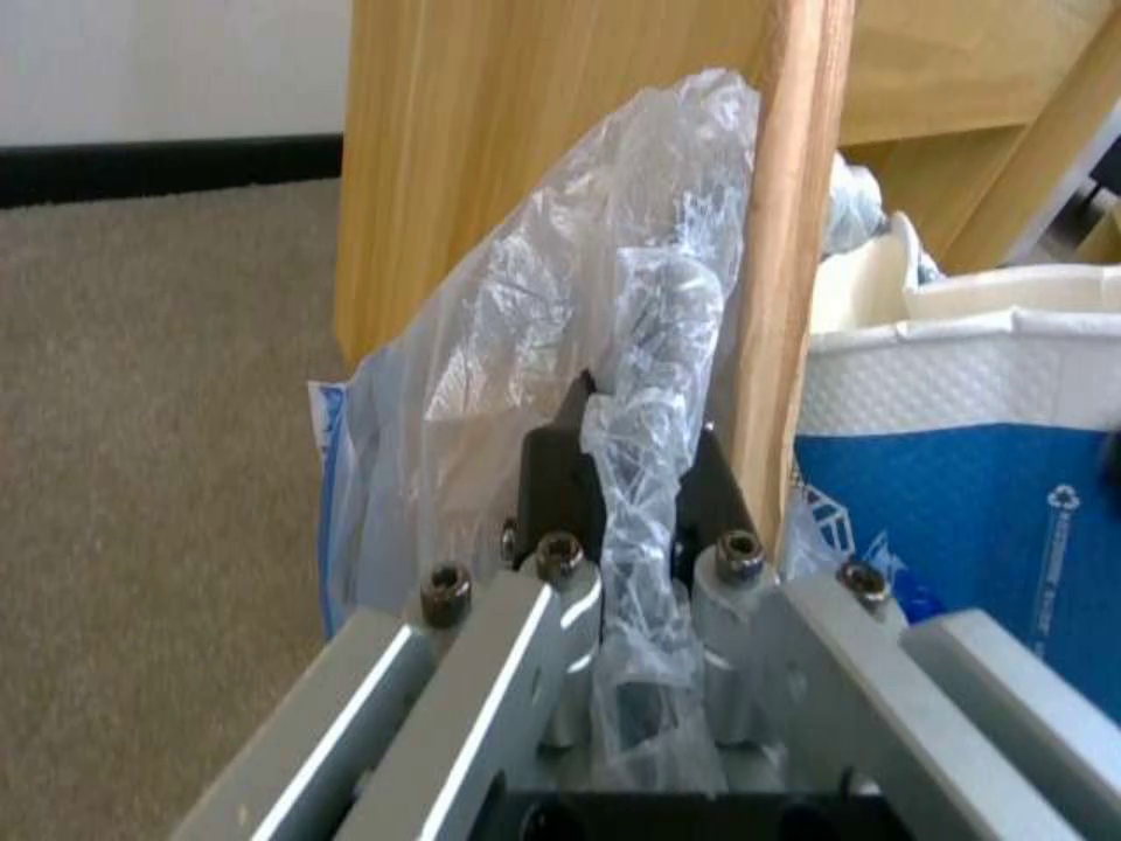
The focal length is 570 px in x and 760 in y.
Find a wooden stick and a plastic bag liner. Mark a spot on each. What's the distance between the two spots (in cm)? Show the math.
Wooden stick: pixel (807, 68), depth ≈ 12.1 cm
Plastic bag liner: pixel (605, 278), depth ≈ 13.7 cm
Gap in the image plane ≈ 5.2 cm
Depth gap = 13.7 - 12.1 = 1.6 cm
Distance = sqrt(gap in the image plane^2 + depth gap^2) = sqrt(5.2^2 + 1.6^2) = 5.4 cm
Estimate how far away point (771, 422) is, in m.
0.133
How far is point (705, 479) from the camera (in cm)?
11.6
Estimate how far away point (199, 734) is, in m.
0.387
